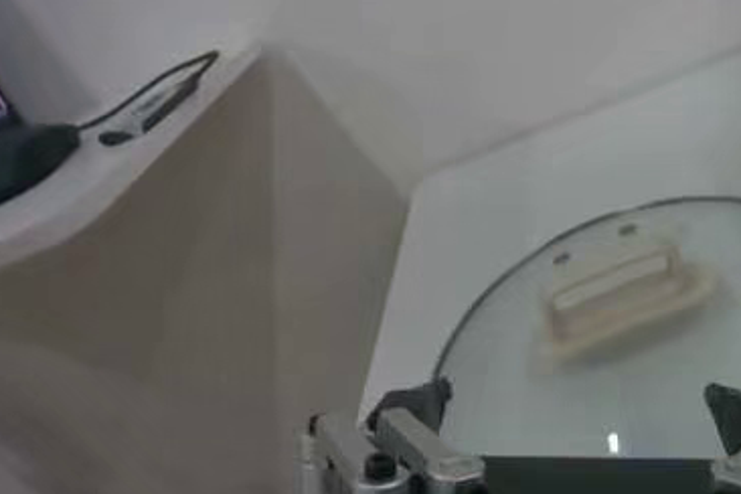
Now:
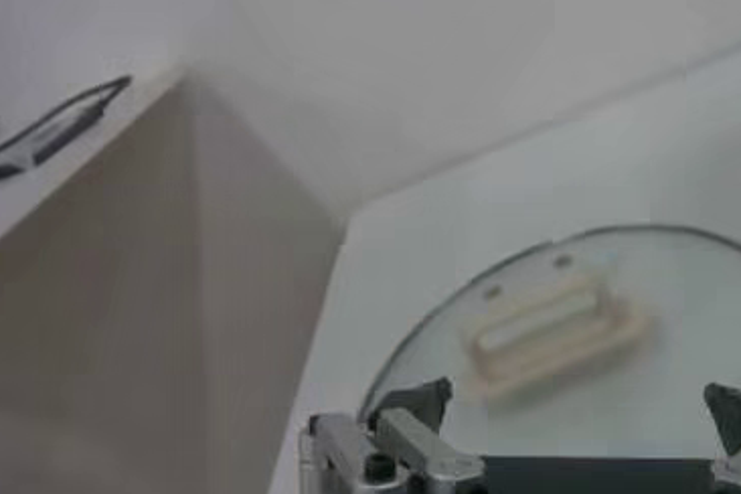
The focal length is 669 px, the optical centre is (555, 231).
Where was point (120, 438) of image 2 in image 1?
[197, 394]
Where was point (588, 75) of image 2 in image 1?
[649, 52]
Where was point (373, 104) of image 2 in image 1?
[440, 79]
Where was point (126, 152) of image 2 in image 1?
[209, 124]
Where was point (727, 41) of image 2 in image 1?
out of view
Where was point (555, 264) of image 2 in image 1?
[621, 232]
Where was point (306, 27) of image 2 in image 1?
[379, 4]
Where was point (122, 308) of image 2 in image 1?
[202, 272]
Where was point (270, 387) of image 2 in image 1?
[335, 351]
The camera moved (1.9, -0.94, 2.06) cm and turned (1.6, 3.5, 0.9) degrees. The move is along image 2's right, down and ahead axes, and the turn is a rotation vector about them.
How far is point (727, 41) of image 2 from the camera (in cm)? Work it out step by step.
In image 1: out of view, so can't triangulate
Depth by eye: about 67.2 cm
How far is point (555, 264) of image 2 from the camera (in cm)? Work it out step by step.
In image 1: (621, 232)
Lens distortion: small
Corrected for the turn = (621, 232) rotated by (-1.6, -3.5, -0.9) degrees = (580, 250)
Parallax in x = 580 - 555 = 25 px
Pixels from centre = 580 - 555 = 25 px
Depth = (focal length * move right - pixels from centre * move ahead) / parallax = (669 * 1.9 - 25 * 2.06) / 25 = (1271.1 - 51.5) / 25 = 1219.6 / 25 = 48.8 cm
